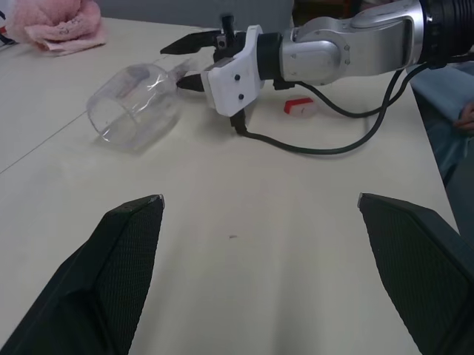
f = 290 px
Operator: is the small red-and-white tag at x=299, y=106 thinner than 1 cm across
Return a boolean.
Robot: False
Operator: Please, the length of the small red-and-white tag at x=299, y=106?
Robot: close to 4.0 cm
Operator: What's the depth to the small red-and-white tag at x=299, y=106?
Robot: 34.8 cm, roughly.
